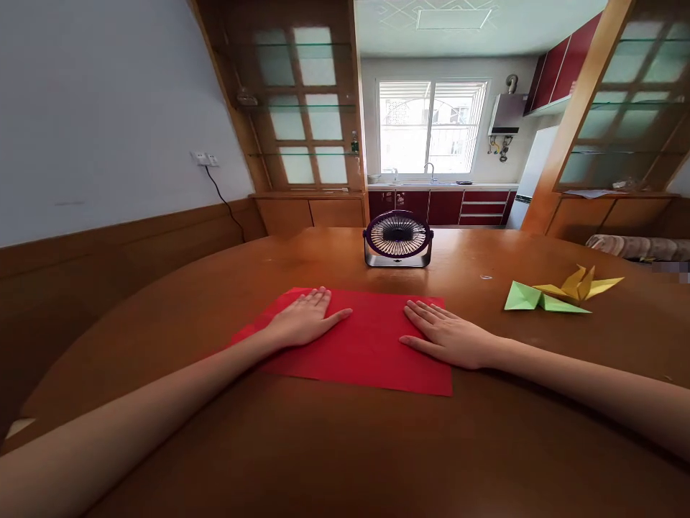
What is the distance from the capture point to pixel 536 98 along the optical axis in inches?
91.37

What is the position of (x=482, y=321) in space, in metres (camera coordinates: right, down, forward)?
(0.217, 0.133, 0.328)

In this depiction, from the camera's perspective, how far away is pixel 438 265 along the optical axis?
0.550 metres

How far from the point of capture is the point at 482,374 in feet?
0.786

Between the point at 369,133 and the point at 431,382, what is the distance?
9.582 feet

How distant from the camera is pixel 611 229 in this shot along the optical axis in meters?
1.395

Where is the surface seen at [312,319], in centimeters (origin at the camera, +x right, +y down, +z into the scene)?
(-4.3, 11.4, 34.0)

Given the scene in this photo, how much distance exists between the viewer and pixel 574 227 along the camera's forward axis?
143.7 cm

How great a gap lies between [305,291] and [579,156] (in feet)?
7.313

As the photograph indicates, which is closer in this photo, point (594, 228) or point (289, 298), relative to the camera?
point (289, 298)

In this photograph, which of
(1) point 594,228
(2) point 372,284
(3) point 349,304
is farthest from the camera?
(1) point 594,228

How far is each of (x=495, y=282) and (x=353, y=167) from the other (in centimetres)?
174.7

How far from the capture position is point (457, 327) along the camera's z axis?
285 mm

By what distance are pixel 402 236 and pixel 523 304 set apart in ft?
1.012

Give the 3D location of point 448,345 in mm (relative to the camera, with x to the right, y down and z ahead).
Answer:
(127, 141, 261)

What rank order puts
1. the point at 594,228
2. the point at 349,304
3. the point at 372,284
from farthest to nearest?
the point at 594,228 → the point at 372,284 → the point at 349,304

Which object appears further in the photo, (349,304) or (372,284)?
(372,284)

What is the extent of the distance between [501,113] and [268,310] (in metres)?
4.052

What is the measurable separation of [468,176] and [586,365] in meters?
3.766

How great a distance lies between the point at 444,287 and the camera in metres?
0.443

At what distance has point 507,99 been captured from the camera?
2.503 metres

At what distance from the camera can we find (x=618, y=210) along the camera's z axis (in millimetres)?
1373
